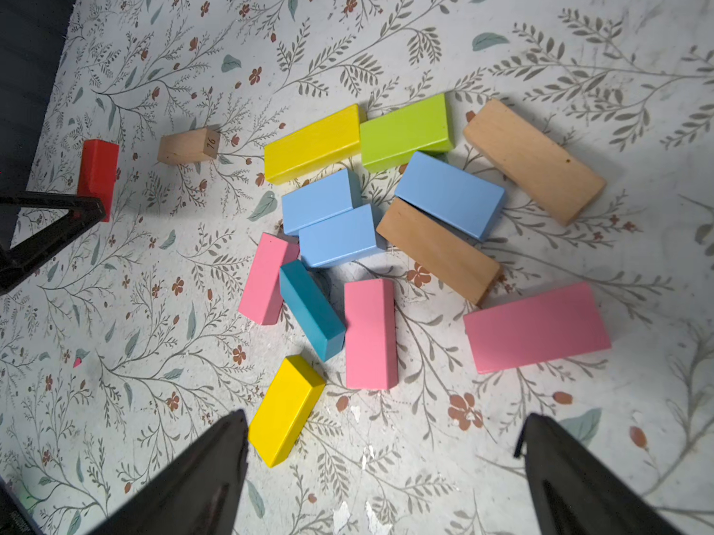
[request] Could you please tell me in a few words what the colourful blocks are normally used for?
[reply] Stacking and building
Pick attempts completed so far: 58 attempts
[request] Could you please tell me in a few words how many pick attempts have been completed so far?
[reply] 58 attempts
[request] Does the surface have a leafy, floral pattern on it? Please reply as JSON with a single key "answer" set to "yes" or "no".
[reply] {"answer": "yes"}
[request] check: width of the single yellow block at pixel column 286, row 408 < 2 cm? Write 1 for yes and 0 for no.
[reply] 0
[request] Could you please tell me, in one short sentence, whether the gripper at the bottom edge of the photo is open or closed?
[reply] The gripper is open.
